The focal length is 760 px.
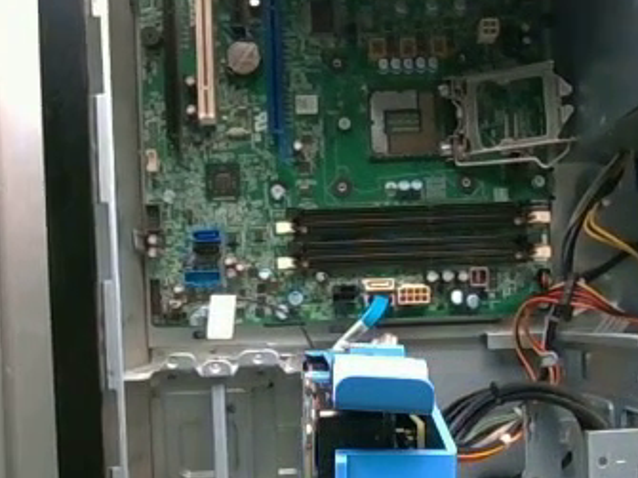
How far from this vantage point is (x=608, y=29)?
38.6 cm

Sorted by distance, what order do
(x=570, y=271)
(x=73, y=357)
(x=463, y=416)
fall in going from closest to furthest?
(x=73, y=357)
(x=463, y=416)
(x=570, y=271)

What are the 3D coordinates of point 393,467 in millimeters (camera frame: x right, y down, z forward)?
(12, 37, 118)

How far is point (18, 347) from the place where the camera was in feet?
1.545

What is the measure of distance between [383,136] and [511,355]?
15.5 centimetres

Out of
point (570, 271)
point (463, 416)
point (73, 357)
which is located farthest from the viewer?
point (570, 271)

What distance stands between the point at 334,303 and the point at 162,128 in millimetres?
148

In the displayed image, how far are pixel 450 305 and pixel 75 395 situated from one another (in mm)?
238

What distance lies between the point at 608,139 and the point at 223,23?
0.232 meters

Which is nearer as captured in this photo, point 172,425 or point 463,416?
point 463,416

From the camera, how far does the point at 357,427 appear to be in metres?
0.125

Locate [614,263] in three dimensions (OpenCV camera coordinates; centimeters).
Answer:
(18.0, 1.6, 46.2)

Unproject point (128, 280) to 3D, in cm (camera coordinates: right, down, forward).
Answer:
(-10.6, 2.4, 41.9)

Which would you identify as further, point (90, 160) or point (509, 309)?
point (509, 309)

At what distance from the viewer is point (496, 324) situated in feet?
1.514

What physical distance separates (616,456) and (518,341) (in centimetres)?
13.9

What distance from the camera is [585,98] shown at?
42.0 centimetres

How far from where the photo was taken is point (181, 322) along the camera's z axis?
45.4 cm

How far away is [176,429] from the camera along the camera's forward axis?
18.05 inches

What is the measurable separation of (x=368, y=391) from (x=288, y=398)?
0.352 metres

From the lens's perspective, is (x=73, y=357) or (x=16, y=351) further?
(x=16, y=351)

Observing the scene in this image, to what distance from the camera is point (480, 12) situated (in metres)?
0.466

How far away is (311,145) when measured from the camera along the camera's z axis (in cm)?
46.2
